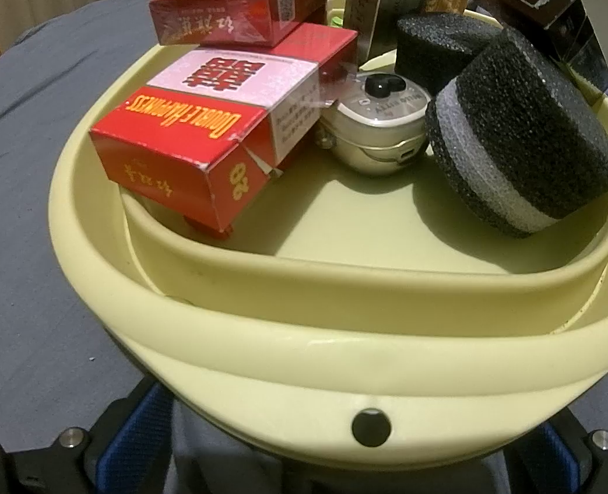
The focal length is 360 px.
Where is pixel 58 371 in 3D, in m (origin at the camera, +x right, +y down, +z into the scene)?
(-0.082, 0.040, 0.092)

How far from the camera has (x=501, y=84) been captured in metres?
0.077

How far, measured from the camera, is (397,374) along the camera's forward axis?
54mm

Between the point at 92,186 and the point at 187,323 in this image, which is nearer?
the point at 187,323

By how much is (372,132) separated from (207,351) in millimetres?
80

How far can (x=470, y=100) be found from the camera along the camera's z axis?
8.7cm

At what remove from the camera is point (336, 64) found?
3.85 inches

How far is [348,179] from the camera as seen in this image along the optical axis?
0.413 feet

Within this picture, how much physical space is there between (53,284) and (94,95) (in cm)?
15.1

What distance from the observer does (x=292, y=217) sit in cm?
11.8

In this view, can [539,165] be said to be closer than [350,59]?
Yes

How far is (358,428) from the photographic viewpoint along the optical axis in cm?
5.4

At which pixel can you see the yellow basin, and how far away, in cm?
[283, 337], 5.8 cm

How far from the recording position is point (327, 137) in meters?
0.116

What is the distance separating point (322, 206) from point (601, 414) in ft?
0.388

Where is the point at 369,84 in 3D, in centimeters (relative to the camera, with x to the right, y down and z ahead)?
(2.0, -5.3, 10.7)

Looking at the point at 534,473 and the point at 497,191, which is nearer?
the point at 534,473

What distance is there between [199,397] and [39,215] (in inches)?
5.31
